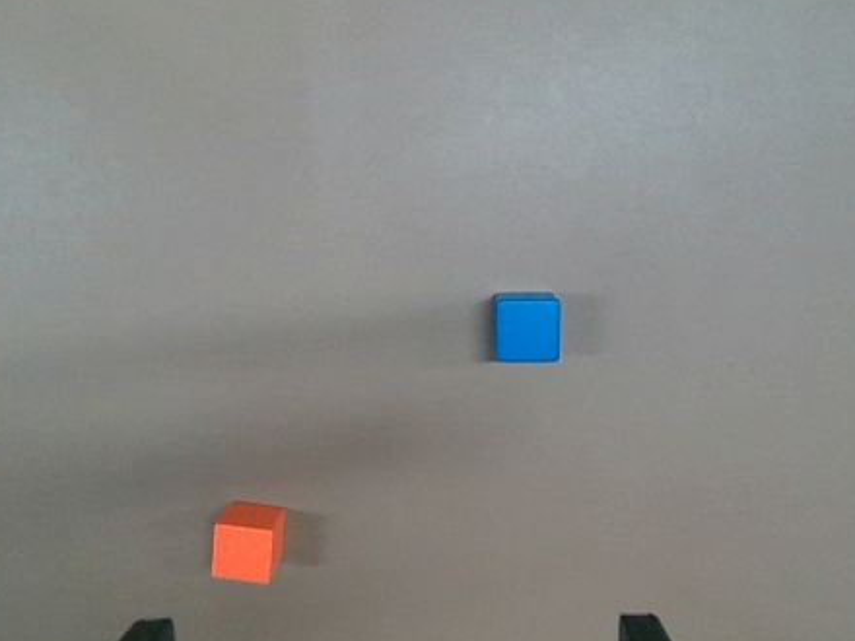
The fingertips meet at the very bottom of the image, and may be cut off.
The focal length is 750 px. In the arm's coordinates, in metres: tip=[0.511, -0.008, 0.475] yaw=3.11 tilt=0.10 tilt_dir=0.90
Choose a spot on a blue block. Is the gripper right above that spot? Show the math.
Blue block: pixel (525, 325)
Spot straight below the gripper: (461, 316)
Error right in the picture ≈ 0.052 m
Error up in the picture ≈ -0.001 m
Picture right, in the arm's axes = (cos(yaw), sin(yaw)) = (cos(3.11), sin(3.11)) = (-1.000, 0.032)
Picture up, in the arm's axes = (-sin(yaw), cos(yaw)) = (-0.032, -1.000)
Move = error right · picture right + error up · picture up = 0.052 · (-1.000, 0.032) + (-0.001) · (-0.032, -1.000) = (-0.052, 0.003) m
Target = tip + move = (0.511, -0.008) + (-0.052, 0.003) = (0.459, -0.005) m
Distance to move = √((-0.052)² + 0.003²) = 0.052 m
Lined up (within 0.02 m)? 0.052 ≥ 0.02, so no
